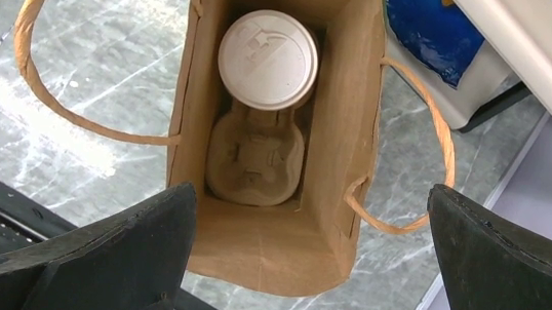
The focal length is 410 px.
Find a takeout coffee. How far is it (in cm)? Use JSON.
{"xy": [268, 61], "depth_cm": 36.0}
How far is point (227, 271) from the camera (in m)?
0.236
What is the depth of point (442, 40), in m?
0.475
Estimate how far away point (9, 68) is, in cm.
44.0
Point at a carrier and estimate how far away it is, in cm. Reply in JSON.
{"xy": [252, 159], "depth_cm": 47.7}
